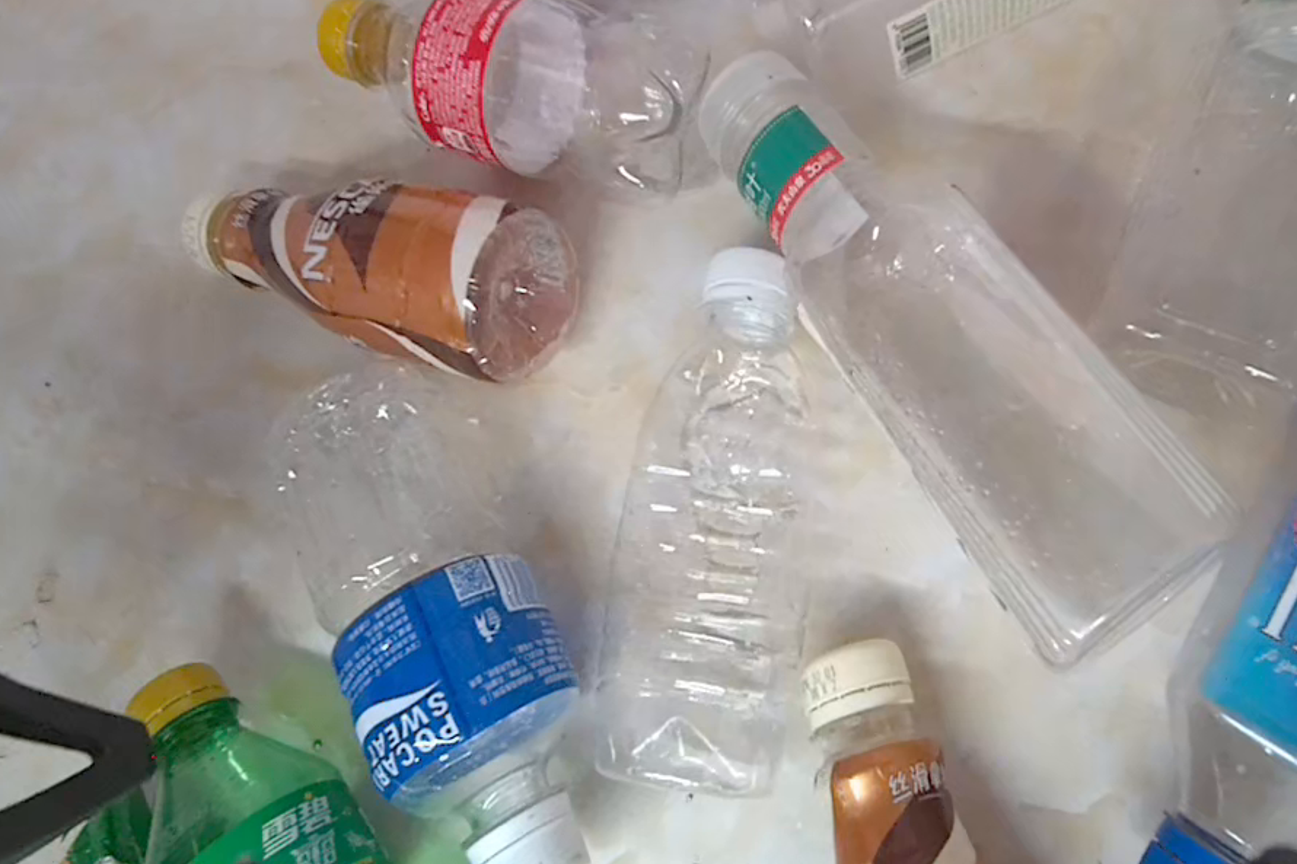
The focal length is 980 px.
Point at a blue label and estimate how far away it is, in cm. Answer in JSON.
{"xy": [453, 653], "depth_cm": 28.2}
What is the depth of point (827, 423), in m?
0.333
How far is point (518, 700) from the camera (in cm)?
28.1
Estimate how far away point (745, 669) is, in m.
0.318
